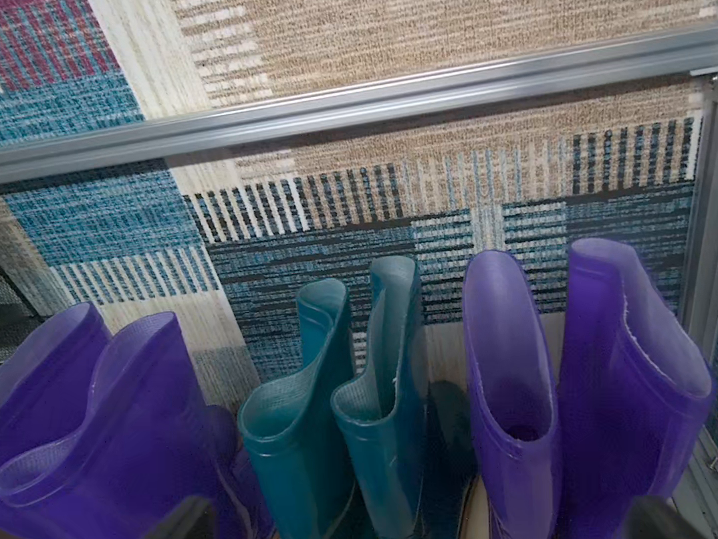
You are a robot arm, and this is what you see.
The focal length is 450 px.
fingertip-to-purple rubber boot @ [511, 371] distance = 0.177 m
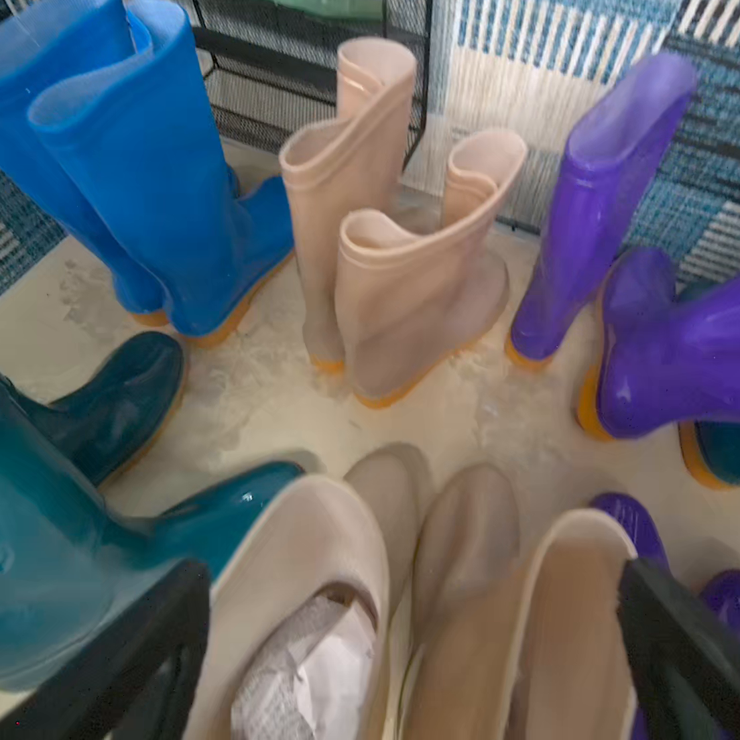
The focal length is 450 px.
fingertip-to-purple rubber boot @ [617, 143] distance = 0.293 m
